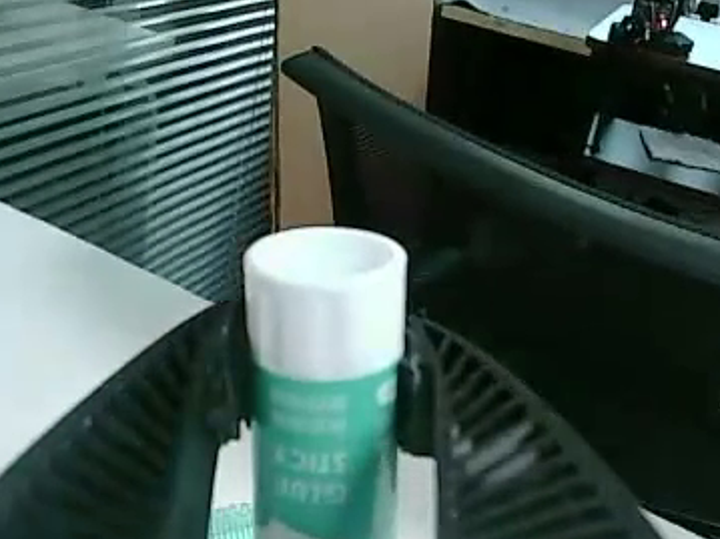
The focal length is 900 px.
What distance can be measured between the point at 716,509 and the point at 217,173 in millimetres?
860

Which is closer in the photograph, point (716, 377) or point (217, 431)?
point (217, 431)

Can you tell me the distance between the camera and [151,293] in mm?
689

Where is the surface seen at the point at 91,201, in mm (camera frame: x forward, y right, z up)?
(1106, -330, 84)

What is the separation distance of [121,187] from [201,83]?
7.25 inches

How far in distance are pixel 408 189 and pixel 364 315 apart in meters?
0.524

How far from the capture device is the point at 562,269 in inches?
24.43

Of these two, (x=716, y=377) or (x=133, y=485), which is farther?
(x=716, y=377)

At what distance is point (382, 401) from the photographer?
0.129 metres

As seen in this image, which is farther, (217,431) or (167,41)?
(167,41)

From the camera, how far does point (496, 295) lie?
25.81 inches

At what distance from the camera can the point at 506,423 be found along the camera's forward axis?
11.0 cm

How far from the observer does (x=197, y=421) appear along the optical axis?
0.114 metres

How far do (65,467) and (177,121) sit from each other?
1.136 meters

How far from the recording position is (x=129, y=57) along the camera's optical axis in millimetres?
1080

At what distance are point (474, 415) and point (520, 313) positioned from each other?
552 mm

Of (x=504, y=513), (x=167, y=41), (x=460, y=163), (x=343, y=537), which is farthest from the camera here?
(x=167, y=41)

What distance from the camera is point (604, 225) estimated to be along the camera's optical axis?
52.6 centimetres

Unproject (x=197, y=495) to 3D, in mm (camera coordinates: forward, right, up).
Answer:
(107, -19, -26)

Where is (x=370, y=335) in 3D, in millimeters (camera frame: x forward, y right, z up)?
(125, 1, -9)

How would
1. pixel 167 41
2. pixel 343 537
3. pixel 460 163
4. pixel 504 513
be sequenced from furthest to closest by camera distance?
pixel 167 41 > pixel 460 163 > pixel 343 537 > pixel 504 513

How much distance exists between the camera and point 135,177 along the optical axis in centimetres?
116.3

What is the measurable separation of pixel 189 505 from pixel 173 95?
3.676 ft
